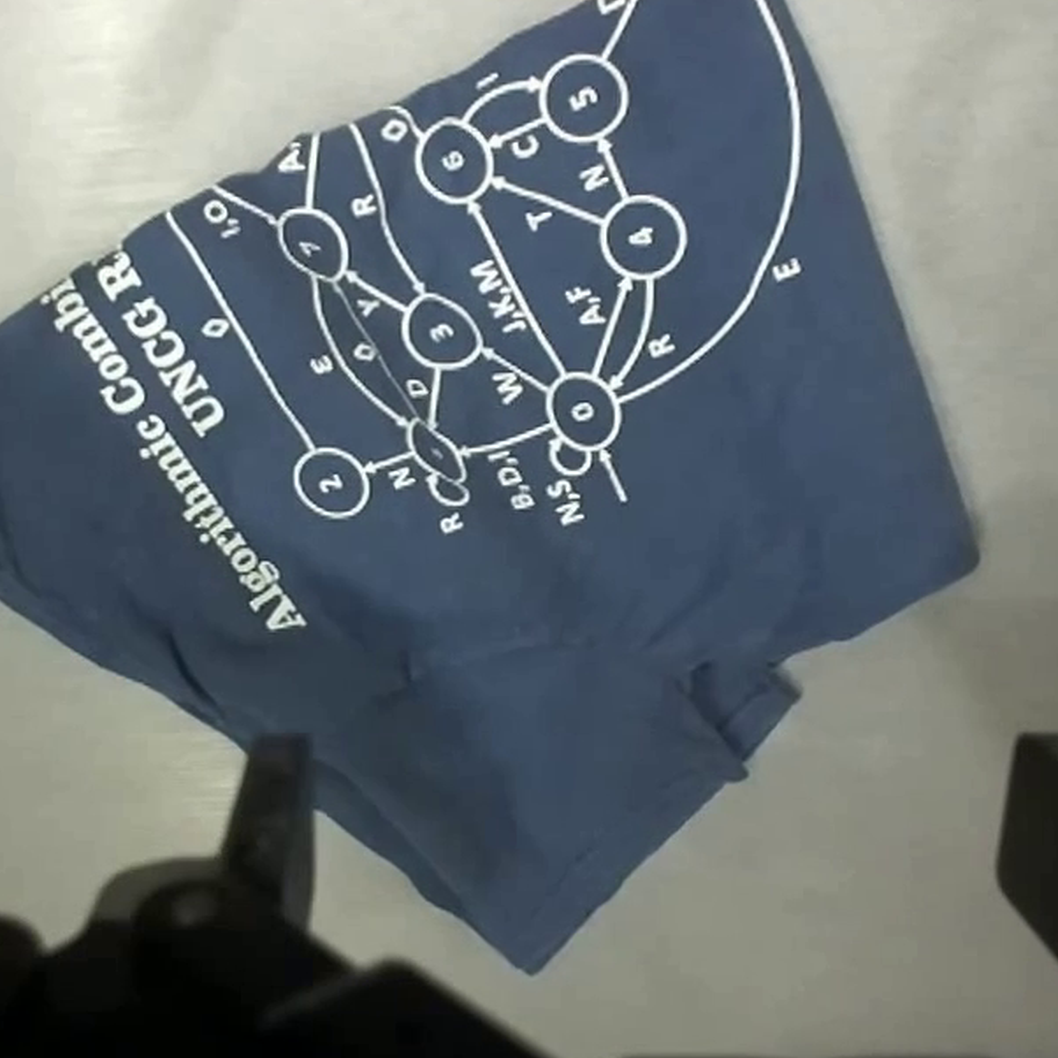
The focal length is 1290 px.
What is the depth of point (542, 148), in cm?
42.6
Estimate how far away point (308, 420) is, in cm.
47.8
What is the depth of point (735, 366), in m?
0.441
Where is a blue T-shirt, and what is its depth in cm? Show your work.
Location: (440, 459)
Edges: (195, 712), (832, 121)
Apparent span = √((832 − 195)² + (712 − 121)²) = 869 px
Physical span ≈ 31.2 cm
Depth = focal length × physical span ÷ apparent span = 1290 × 31.2 ÷ 869 = 46.3 cm
